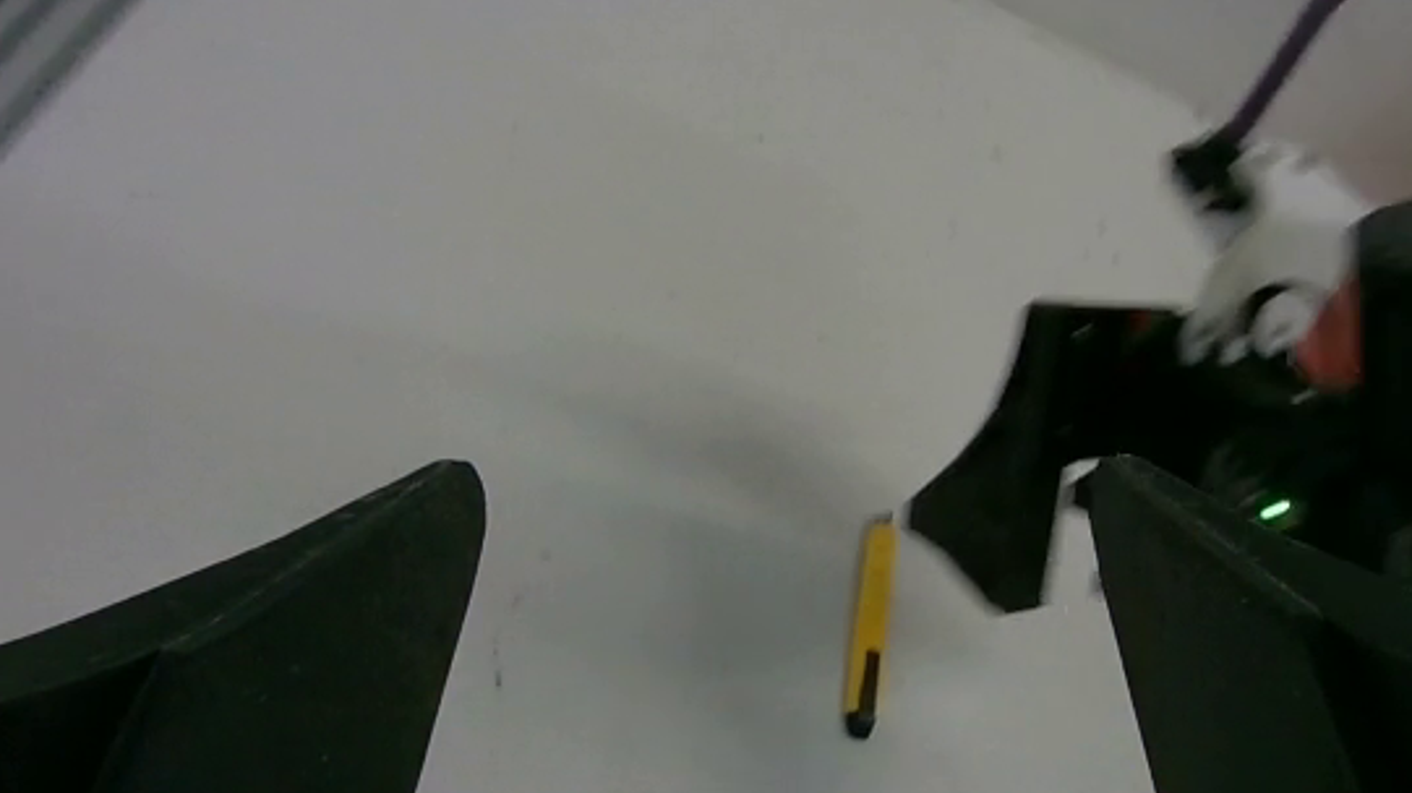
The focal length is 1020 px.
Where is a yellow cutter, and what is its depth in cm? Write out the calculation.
Location: (865, 653)
Edges: (856, 737), (882, 517)
Size in pixels = sqrt((882 - 856)**2 + (737 - 517)**2) = 222 px
True size ~ 10.4 cm
Depth = focal length * true size / size in pixels = 1020 * 10.4 / 222 = 47.8 cm
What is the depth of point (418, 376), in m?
0.441
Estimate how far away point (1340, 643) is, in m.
0.079
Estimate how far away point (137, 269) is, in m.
0.413
